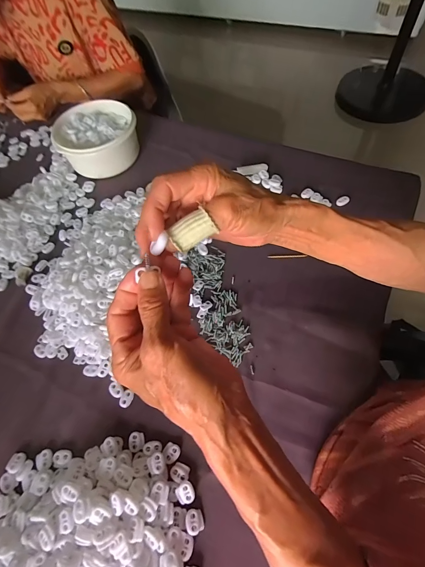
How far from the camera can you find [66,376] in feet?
1.410

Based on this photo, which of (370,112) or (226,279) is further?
(370,112)

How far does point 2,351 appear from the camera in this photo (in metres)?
0.448

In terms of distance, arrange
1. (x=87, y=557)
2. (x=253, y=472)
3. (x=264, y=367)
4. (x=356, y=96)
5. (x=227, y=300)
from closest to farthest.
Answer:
(x=253, y=472), (x=87, y=557), (x=264, y=367), (x=227, y=300), (x=356, y=96)

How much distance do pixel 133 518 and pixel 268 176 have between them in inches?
21.64

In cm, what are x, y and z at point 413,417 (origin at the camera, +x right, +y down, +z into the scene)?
(17.7, 11.8, 26.9)

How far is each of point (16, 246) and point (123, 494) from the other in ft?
1.385

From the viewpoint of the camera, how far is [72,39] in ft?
2.285

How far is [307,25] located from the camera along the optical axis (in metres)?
1.733

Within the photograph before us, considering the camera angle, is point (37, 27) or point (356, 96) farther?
point (356, 96)

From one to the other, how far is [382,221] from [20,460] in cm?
48.8

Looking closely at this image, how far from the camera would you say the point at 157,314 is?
20.0 cm

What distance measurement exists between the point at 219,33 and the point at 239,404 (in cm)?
230.5

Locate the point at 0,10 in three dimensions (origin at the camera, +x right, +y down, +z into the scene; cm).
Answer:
(-48.7, -62.7, 70.3)

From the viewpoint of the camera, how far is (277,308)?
1.476 feet

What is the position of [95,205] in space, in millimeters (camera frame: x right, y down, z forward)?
(-222, -148, 578)

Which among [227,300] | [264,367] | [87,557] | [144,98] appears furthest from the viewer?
[144,98]

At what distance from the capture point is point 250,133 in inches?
87.16

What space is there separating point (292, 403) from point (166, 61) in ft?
7.674

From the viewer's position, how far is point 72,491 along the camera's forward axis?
0.329m

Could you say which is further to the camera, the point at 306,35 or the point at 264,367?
the point at 306,35

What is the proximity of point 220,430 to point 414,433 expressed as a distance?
0.191 metres

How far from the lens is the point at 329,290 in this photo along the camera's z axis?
455mm
